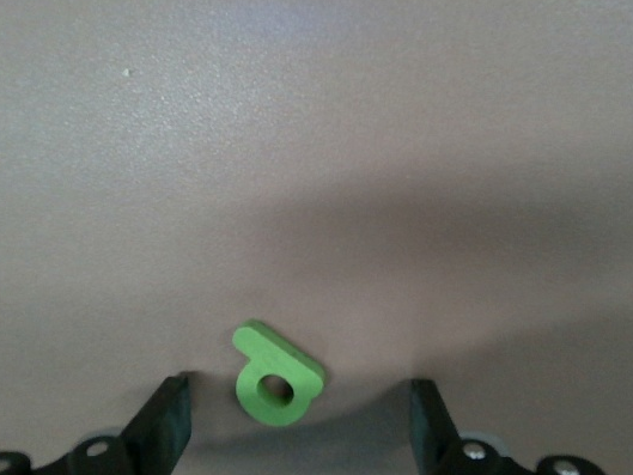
* **the green letter depth from viewpoint:** 0.151 m
* **the point at (113, 358)–the point at (411, 203) distance:** 0.111 m
* **the point at (339, 165) range from camera:** 0.141 m
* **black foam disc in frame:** No
